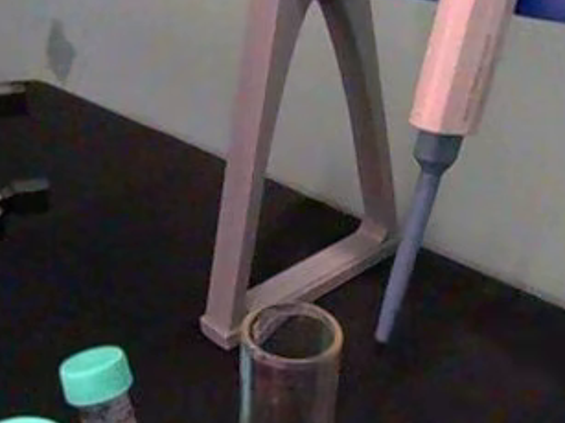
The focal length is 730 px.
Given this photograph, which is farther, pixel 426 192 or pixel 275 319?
pixel 426 192

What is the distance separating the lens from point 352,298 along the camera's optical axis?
0.47 meters

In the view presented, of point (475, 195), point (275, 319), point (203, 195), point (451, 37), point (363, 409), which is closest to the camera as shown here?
point (275, 319)

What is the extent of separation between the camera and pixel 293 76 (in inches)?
22.33

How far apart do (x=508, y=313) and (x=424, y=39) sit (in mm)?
180

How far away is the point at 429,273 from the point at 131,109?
0.40 m

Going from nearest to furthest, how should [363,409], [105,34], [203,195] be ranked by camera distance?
[363,409], [203,195], [105,34]

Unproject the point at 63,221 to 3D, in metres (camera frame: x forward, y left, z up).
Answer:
(0.566, 0.174, -0.008)

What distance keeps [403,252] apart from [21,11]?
27.33 inches

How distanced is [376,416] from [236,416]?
0.07 m

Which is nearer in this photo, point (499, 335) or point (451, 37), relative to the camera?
point (451, 37)

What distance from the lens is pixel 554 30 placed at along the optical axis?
40.8 cm

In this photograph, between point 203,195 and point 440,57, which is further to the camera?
point 203,195

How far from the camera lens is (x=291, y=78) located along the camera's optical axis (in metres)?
0.57

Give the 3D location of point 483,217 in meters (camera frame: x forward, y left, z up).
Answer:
(0.483, -0.131, -0.005)

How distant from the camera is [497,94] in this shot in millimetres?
446

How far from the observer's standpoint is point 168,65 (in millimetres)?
682

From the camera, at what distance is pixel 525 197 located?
45.6 cm

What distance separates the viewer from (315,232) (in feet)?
1.78

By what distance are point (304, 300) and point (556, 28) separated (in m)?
0.21

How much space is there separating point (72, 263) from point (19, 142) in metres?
0.25

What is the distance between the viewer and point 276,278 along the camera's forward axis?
0.46 m

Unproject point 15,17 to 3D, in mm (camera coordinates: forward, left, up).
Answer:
(865, 322, 234)
